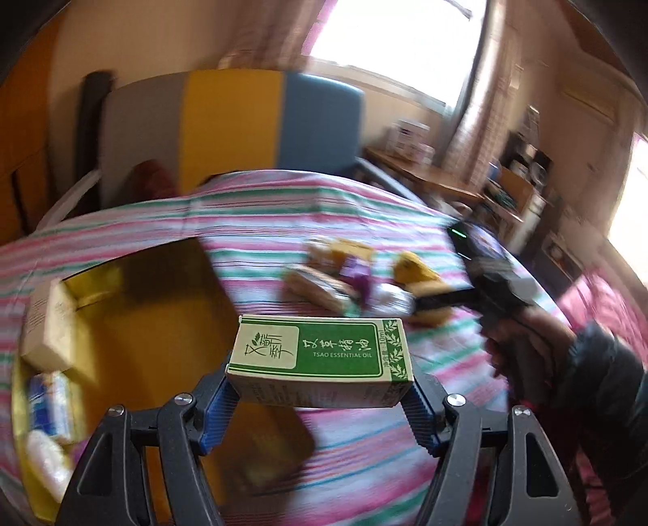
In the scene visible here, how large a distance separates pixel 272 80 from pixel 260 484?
3.607 ft

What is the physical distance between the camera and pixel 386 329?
100 mm

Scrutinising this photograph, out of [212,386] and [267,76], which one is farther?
[267,76]

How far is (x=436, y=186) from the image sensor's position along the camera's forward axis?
3.134 feet

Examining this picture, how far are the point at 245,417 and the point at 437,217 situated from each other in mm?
702

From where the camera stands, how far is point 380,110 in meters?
1.150

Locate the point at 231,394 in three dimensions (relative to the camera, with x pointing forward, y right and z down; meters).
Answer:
(0.090, -0.035, 0.046)

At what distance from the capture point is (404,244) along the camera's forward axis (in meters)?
0.495

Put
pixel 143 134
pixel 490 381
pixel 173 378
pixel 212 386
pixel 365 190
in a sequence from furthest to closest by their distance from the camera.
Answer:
pixel 143 134
pixel 365 190
pixel 490 381
pixel 173 378
pixel 212 386

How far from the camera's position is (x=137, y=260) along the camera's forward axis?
0.247 metres

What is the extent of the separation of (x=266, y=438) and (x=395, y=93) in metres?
1.638

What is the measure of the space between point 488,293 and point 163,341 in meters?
0.334

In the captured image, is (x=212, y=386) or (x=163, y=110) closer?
(x=212, y=386)

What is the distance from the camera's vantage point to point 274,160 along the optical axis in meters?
0.885

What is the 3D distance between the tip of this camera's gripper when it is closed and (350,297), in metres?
0.186

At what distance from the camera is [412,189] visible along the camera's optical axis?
3.229ft

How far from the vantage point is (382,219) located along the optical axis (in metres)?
0.552

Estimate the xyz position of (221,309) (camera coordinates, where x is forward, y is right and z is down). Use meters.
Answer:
(0.270, -0.112, 0.031)

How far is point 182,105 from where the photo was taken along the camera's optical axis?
64.0cm

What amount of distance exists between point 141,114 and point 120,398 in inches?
38.44

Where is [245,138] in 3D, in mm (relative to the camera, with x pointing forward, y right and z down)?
(798, -277, -543)

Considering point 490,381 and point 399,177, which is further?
point 399,177

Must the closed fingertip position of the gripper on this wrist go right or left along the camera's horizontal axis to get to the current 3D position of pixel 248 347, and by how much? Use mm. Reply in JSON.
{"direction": "left", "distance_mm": 27}

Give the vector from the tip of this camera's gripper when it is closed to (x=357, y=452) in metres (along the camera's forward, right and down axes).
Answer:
(0.053, 0.035, 0.117)

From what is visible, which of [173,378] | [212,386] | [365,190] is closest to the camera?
[212,386]

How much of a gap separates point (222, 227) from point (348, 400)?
0.383 m

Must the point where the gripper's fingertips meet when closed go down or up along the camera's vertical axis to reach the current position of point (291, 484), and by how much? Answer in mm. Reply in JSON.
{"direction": "down", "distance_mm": 130}
